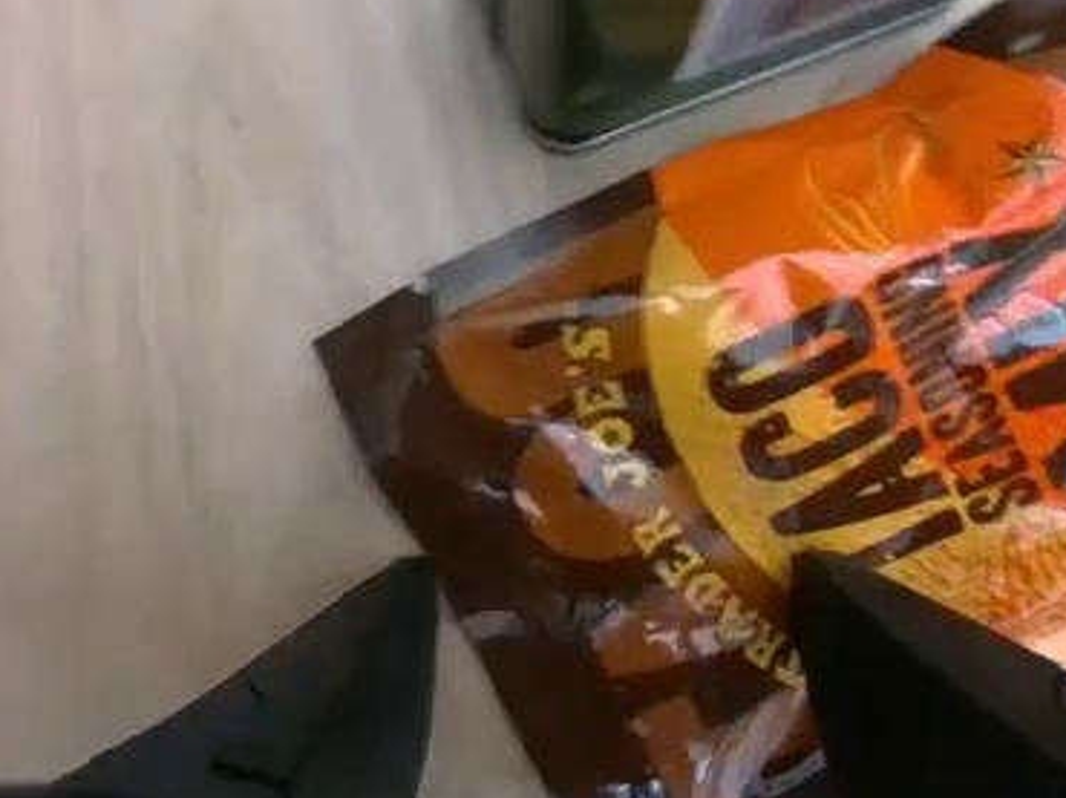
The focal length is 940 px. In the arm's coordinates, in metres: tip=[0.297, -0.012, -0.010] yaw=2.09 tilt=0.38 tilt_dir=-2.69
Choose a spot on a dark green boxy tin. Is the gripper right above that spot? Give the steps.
Dark green boxy tin: pixel (652, 4)
Where the gripper would land: (624, 589)
Offset right in the image ≈ -0.001 m
Offset up in the image ≈ 0.055 m
Image right, in the arm's axes = (cos(yaw), sin(yaw)) = (cos(2.09), sin(2.09)) = (-0.496, 0.868)
Image up, in the arm's axes = (-sin(yaw), cos(yaw)) = (-0.868, -0.496)
Move = offset right × image right + offset up × image up = -0.001 × (-0.496, 0.868) + 0.055 × (-0.868, -0.496) = (-0.047, -0.028) m
Goal = tip + move = (0.297, -0.012) + (-0.047, -0.028) = (0.250, -0.040) m
Distance to move = √((-0.047)² + (-0.028)²) = 0.055 m
Lined up (within 0.02 m)? 0.055 ≥ 0.02, so no
